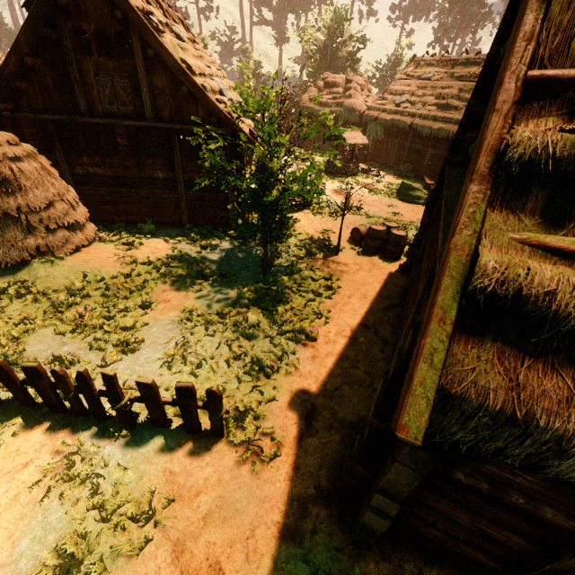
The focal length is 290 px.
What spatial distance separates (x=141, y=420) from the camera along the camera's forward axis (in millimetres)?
5191

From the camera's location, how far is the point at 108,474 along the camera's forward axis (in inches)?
175

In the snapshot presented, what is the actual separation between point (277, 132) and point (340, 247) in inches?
235

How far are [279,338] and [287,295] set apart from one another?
1.61m

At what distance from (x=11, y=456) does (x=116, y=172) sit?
9.41 metres

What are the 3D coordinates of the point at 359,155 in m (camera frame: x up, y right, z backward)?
(11.45, 6.29, -25.00)

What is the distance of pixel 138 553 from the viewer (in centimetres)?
374

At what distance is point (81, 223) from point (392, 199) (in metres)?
15.3

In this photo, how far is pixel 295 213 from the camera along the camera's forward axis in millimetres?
14008

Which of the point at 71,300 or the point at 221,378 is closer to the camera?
the point at 221,378

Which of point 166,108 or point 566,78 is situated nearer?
point 566,78

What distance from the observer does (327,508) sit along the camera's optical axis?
430 centimetres

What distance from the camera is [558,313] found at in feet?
6.13

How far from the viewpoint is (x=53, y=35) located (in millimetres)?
8352

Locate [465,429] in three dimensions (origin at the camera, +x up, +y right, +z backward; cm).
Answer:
(-105, 132, -212)

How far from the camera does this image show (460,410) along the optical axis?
2.05m

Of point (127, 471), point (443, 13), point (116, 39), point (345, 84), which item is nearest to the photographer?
point (127, 471)

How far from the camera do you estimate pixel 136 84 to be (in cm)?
945

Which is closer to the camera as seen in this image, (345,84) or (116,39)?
(116,39)

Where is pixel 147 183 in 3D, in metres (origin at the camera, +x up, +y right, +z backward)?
(3.94, -5.31, -10.93)

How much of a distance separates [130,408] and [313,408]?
128 inches

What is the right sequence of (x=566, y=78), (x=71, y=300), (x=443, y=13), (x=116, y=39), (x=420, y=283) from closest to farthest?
(x=566, y=78) → (x=420, y=283) → (x=71, y=300) → (x=116, y=39) → (x=443, y=13)

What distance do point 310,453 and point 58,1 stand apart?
1287cm
